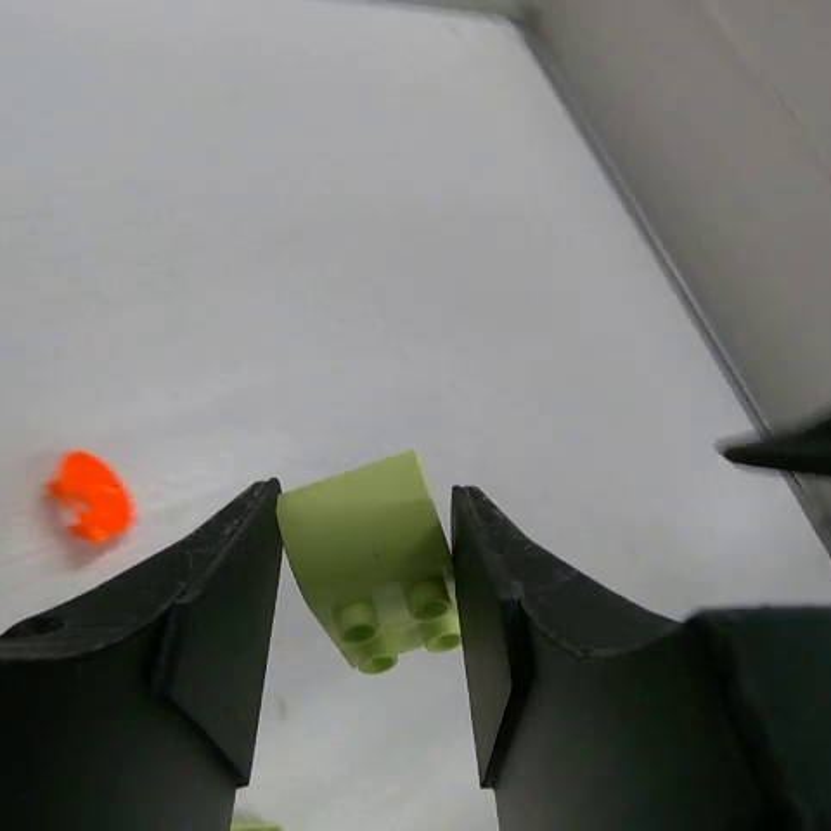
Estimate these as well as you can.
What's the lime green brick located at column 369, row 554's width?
approx. 3.2 cm
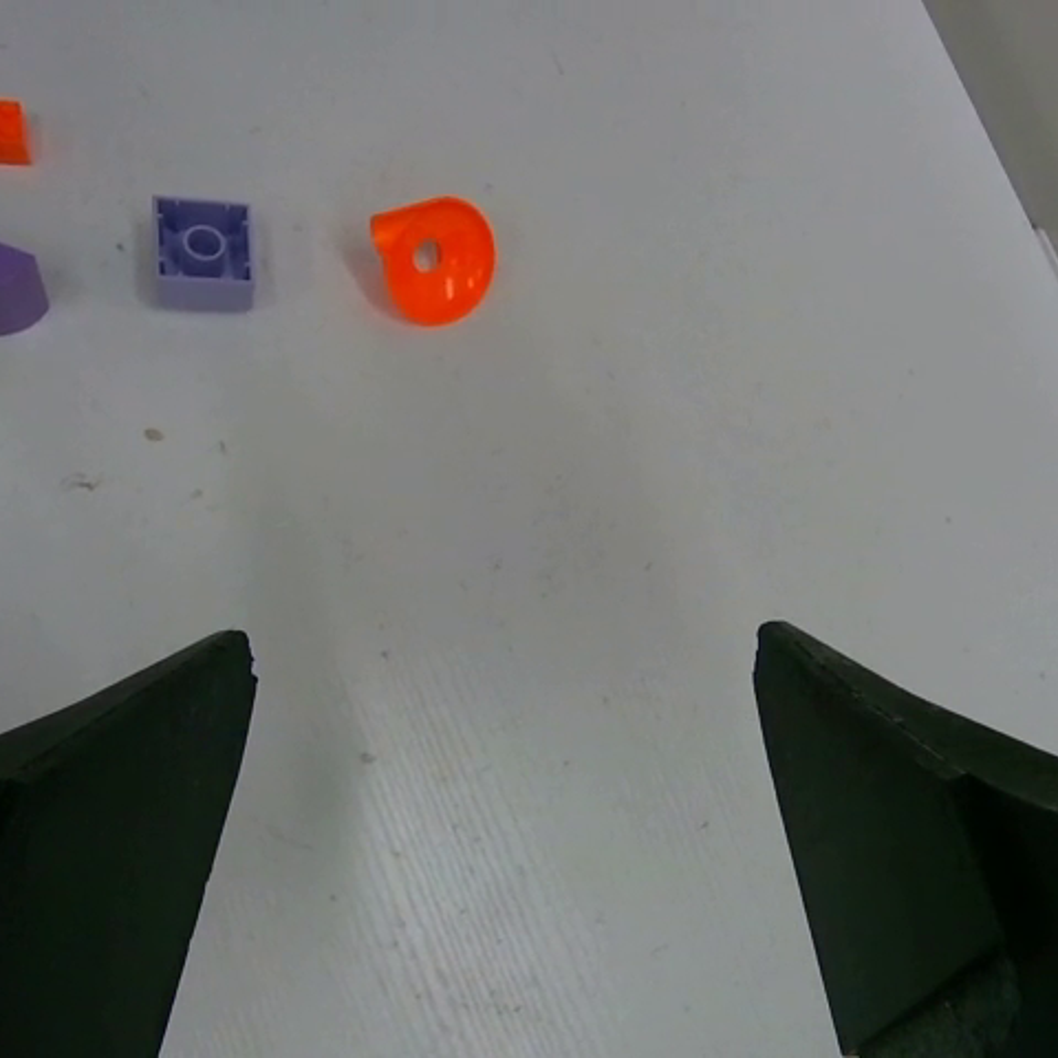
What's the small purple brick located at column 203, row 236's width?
approx. 3.1 cm
